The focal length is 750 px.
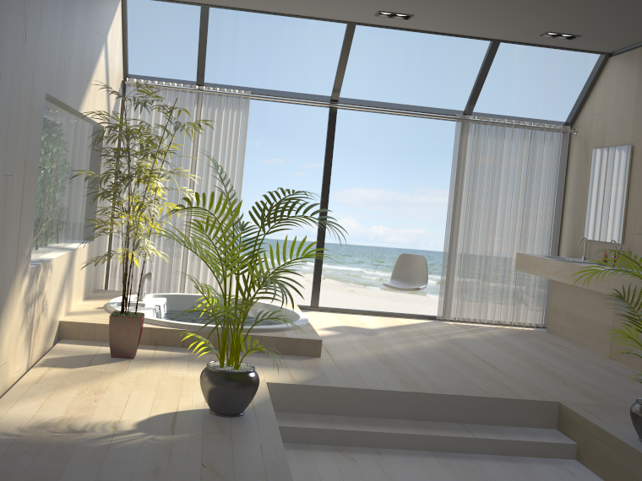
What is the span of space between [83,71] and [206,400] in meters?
2.57

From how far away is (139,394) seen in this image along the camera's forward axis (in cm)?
395

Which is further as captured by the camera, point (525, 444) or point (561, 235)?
point (561, 235)

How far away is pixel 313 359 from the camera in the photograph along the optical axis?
527cm

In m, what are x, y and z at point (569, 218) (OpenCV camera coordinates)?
(2.52, -0.23, 7.68)

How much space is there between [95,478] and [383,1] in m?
4.45

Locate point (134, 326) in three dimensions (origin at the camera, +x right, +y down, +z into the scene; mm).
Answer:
(-1169, 537, 4678)

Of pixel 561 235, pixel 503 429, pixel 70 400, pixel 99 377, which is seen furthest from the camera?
pixel 561 235

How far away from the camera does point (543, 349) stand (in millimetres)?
6613

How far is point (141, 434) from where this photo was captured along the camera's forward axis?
131 inches

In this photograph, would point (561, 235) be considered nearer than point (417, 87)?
Yes

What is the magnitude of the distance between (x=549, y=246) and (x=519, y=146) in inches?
42.0

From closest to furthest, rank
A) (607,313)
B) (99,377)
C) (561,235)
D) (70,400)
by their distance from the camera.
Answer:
(70,400) < (99,377) < (607,313) < (561,235)

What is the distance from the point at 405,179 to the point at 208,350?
14.5 m

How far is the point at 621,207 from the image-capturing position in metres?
6.70

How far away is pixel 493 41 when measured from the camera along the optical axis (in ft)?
22.9

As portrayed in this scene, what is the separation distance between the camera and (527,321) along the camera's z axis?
25.5ft

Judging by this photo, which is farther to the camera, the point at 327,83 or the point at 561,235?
the point at 327,83

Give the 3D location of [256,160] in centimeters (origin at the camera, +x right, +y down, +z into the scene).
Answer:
(-153, -189, 1757)

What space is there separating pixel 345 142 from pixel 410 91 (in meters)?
1.95

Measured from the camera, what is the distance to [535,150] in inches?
300

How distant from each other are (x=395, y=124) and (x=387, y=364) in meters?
13.0

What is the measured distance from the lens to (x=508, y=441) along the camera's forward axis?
4430 mm
